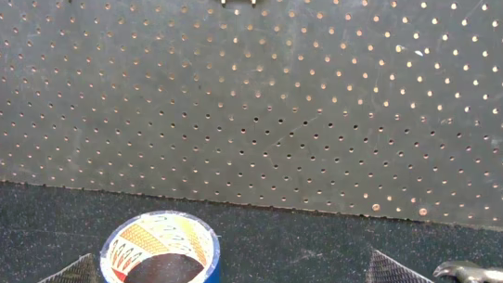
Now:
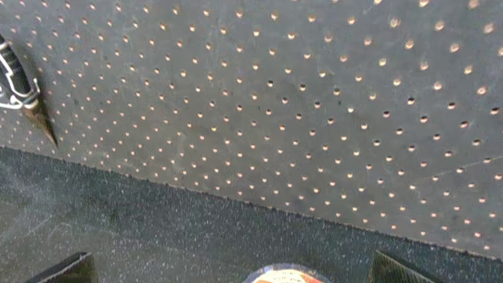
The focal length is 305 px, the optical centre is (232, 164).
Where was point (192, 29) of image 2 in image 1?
[85, 34]
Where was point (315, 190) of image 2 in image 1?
[195, 171]
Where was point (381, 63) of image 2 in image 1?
[222, 54]
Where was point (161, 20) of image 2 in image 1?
[60, 28]
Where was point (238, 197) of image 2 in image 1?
[131, 190]
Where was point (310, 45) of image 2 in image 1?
[173, 44]
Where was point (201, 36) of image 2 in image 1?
[93, 40]
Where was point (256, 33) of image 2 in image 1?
[134, 36]
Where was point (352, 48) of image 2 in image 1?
[200, 44]
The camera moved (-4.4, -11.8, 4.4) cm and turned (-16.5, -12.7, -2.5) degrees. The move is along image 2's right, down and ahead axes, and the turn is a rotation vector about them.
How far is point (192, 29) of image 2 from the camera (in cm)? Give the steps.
Match in image 1: (85, 34)
Lens distortion: small
Without the rotation = (85, 34) rotated by (16.5, 12.7, 2.5) degrees = (151, -77)
Parallax in y = -77 - 29 = -106 px
Pixels from centre = -77 - 164 = -241 px
Depth = (focal length × move down - pixels from centre × move ahead) / parallax = (305 × (-11.8) - (-241) × 4.4) / (-106) = (-3599 - (-1060.4)) / (-106) = -2538.6 / (-106) = 23.9 cm
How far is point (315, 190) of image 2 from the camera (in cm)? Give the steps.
Match in image 1: (195, 171)
Lens distortion: small
Without the rotation = (195, 171) rotated by (16.5, 12.7, 2.5) degrees = (265, 81)
Parallax in y = 81 - 190 = -109 px
Pixels from centre = 81 - 164 = -83 px
Depth = (focal length × move down - pixels from centre × move ahead) / parallax = (305 × (-11.8) - (-83) × 4.4) / (-109) = (-3599 - (-365.2)) / (-109) = -3233.8 / (-109) = 29.7 cm
